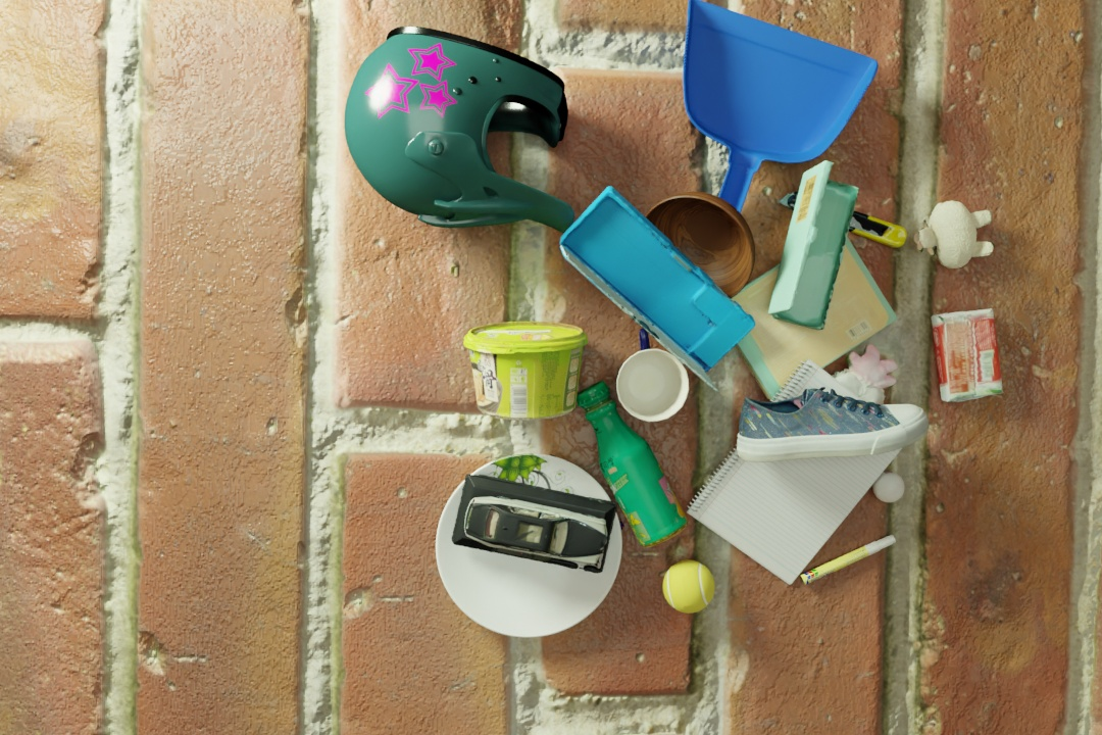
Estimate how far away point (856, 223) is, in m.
1.197
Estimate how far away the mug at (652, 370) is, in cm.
115.2
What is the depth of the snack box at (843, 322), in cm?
119.1
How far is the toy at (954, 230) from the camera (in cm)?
120.3
